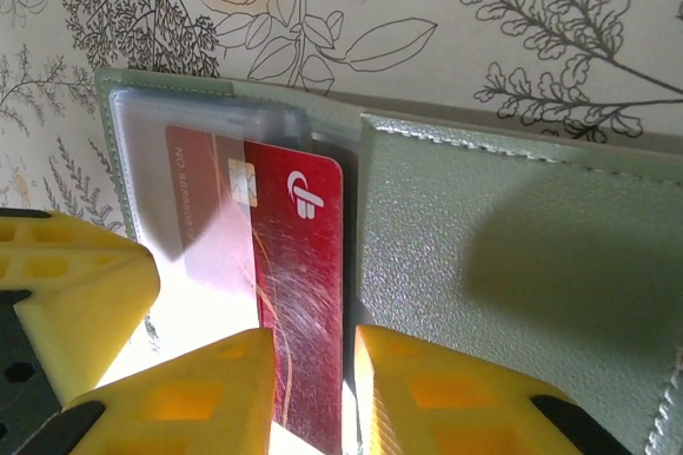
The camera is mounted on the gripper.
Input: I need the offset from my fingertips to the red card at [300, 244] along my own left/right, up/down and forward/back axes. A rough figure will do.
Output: left: 0 cm; up: 1 cm; forward: 2 cm
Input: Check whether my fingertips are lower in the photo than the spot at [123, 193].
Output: yes
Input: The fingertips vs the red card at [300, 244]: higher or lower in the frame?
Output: lower
